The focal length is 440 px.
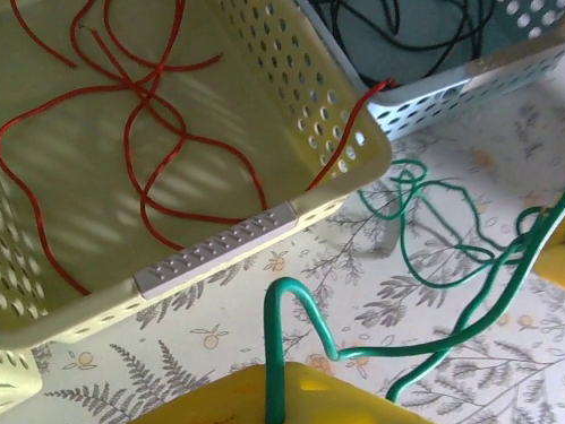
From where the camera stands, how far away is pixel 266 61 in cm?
30.9

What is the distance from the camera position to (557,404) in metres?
0.270

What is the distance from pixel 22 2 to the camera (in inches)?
13.31

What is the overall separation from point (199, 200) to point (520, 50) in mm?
216

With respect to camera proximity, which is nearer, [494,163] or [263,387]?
[263,387]

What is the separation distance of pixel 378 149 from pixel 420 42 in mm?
187

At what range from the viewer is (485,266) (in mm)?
298

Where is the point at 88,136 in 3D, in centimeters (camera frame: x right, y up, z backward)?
(-13.4, 5.3, -30.2)

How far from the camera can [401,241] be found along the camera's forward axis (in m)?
0.300

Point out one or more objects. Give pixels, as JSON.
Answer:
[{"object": "green cable", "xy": [464, 308]}]

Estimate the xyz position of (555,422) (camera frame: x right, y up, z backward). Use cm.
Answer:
(16.5, -12.8, -26.6)

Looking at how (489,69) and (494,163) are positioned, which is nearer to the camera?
(489,69)

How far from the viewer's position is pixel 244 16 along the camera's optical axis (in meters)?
0.314

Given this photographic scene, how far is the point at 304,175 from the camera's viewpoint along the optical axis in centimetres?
30.7

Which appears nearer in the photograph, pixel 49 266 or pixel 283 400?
pixel 283 400

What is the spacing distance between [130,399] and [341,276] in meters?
0.147

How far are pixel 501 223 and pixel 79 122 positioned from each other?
30.5 cm

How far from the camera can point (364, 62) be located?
1.161 ft
